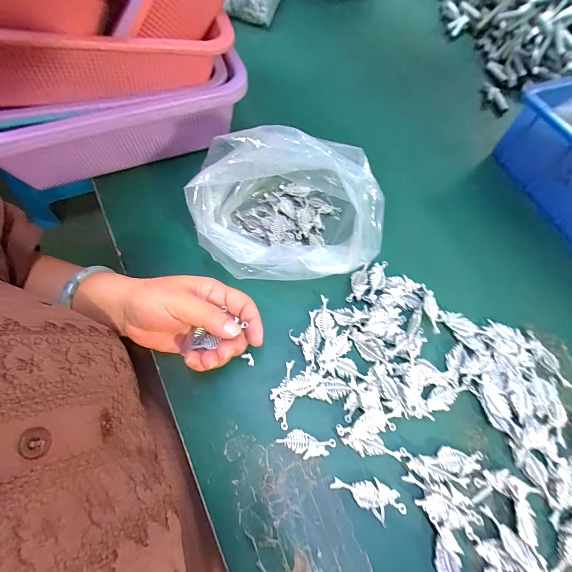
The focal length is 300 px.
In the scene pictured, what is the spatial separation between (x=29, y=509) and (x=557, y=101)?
63.2cm

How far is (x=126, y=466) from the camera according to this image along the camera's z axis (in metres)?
0.186

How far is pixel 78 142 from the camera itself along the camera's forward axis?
295 mm

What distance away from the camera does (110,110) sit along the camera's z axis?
28.7 centimetres

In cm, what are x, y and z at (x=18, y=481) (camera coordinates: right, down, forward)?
(-12.5, 9.1, 14.1)

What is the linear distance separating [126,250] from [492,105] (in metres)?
0.590

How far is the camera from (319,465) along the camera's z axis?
251mm

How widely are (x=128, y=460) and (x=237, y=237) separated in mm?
205

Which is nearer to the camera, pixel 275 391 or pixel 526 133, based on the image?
pixel 275 391

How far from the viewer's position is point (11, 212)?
27.6 cm

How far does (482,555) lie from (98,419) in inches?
11.46

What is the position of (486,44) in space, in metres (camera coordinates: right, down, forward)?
(0.372, -0.448, 0.558)

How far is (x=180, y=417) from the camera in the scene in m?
0.260

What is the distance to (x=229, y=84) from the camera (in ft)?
1.080

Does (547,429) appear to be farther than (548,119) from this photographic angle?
No

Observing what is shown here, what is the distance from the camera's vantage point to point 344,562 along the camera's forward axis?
0.735 feet

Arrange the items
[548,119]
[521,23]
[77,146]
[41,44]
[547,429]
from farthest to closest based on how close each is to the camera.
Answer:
[521,23] > [548,119] > [77,146] > [547,429] > [41,44]

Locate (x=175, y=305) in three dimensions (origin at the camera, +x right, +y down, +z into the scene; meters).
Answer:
(-0.086, 0.015, 0.235)

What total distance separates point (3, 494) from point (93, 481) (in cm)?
3.8

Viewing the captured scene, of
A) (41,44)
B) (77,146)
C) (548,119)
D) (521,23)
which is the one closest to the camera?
(41,44)

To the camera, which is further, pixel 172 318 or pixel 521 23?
pixel 521 23

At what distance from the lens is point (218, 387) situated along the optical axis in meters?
0.275

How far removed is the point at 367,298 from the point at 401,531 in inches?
7.69
